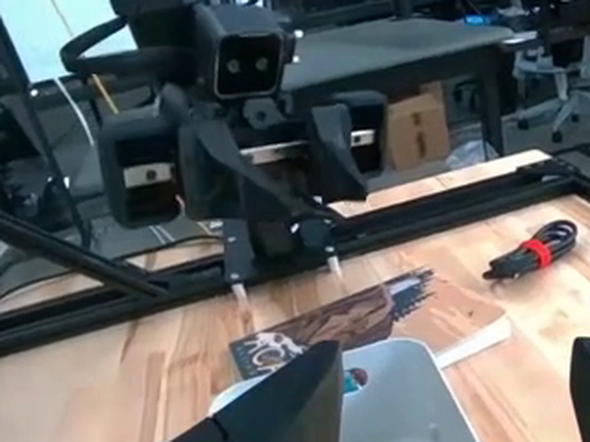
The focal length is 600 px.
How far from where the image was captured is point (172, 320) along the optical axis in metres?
0.66

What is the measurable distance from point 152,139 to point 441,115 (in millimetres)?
3090

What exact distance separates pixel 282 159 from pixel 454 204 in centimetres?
42.2

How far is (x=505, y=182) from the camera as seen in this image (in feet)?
2.46

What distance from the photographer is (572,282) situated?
1.738 feet

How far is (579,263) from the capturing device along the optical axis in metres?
0.55

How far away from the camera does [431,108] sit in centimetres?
326.8

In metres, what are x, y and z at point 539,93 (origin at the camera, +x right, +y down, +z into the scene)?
(1.439, -0.761, 3.428)

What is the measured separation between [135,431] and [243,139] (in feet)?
0.92

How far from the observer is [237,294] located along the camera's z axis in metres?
0.67

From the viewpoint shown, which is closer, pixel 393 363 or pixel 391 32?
pixel 393 363

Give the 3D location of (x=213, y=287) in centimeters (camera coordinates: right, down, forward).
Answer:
(-8.5, 7.4, 68.6)

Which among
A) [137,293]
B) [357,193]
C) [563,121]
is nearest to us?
[357,193]

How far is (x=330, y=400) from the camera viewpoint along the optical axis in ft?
0.30

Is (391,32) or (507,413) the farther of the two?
(391,32)

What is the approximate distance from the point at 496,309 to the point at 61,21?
2764 mm

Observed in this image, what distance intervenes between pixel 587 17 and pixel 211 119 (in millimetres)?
2234

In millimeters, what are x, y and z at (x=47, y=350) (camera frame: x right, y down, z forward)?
(-251, 135, 672)

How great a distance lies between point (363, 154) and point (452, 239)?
31.5 centimetres

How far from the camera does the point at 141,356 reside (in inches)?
24.03

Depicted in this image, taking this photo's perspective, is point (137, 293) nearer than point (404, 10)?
Yes

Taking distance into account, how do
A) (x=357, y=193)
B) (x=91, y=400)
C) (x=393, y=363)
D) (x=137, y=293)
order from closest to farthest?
(x=357, y=193)
(x=393, y=363)
(x=91, y=400)
(x=137, y=293)

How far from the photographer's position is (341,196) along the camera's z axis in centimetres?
33.7
